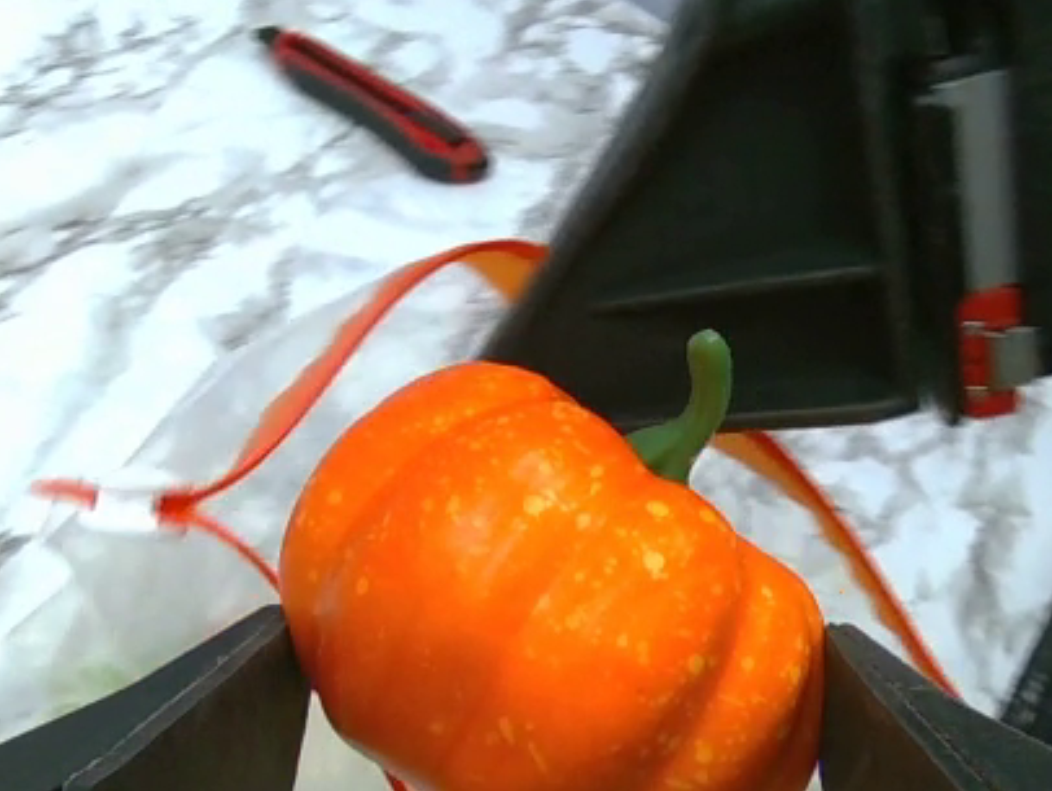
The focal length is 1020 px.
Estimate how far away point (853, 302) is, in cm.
16.0
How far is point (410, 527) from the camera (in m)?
0.118
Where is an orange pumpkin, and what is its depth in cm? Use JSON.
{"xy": [535, 626], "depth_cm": 11.3}
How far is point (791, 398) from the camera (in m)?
0.168
